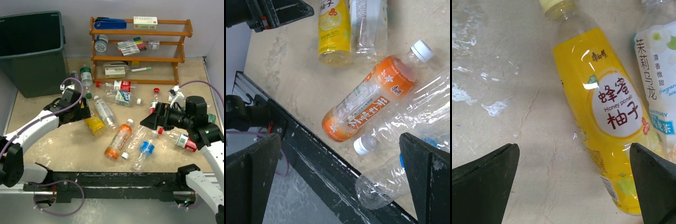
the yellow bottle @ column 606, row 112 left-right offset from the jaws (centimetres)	2.6 to the right
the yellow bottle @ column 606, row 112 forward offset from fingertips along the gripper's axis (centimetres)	2.8
